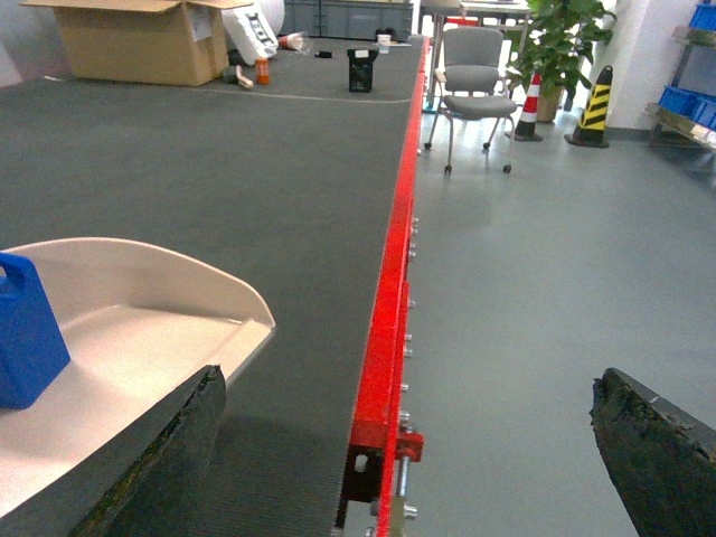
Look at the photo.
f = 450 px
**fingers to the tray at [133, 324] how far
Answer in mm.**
299 mm

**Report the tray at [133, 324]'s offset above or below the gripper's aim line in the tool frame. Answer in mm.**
down by 129 mm

